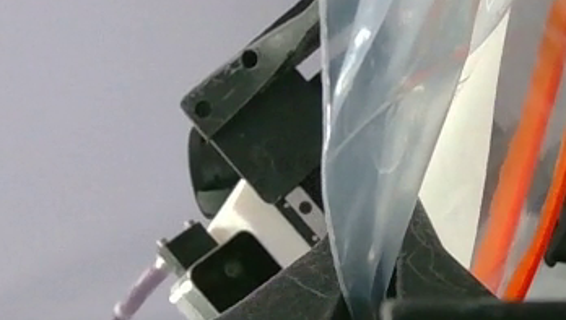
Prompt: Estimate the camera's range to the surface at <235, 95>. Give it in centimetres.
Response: around 30.9 centimetres

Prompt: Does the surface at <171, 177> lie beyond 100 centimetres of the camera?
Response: nope

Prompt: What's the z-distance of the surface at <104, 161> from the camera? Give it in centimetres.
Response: around 78.5 centimetres

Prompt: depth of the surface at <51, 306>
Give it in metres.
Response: around 0.847 metres

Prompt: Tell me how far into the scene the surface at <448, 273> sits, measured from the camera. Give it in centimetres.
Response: around 9.7 centimetres

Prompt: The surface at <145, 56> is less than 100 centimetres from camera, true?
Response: yep

